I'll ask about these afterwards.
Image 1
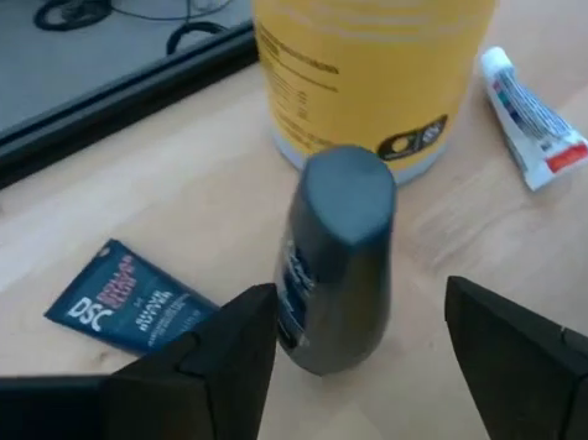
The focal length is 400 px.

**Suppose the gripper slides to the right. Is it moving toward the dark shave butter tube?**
no

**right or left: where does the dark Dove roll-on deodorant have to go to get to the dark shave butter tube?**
left

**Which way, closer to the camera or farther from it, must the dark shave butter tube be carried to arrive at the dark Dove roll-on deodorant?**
closer

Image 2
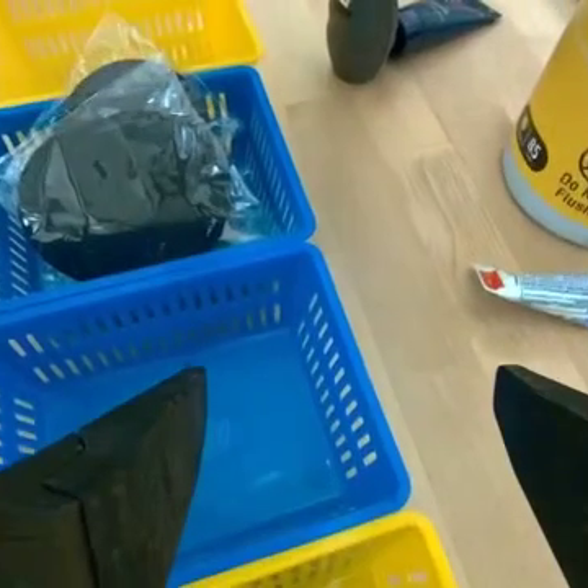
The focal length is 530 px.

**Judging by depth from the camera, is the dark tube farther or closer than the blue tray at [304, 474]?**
farther

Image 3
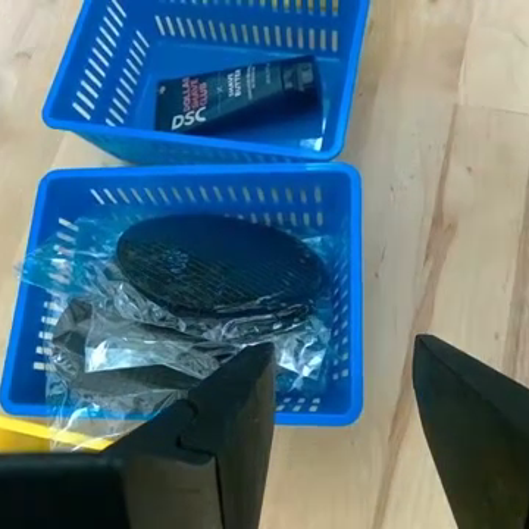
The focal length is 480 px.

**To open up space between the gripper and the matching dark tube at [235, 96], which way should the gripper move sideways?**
right

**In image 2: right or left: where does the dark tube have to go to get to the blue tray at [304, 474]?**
left

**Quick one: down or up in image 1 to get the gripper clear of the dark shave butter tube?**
up

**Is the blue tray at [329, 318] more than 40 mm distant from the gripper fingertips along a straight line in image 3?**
yes

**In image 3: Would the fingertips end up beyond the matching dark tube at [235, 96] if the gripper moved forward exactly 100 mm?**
no

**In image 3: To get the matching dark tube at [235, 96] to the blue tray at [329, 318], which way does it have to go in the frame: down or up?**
down

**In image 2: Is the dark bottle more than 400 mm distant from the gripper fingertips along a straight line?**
no

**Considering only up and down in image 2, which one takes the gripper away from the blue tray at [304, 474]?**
up

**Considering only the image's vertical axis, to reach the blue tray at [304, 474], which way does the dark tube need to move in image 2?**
down

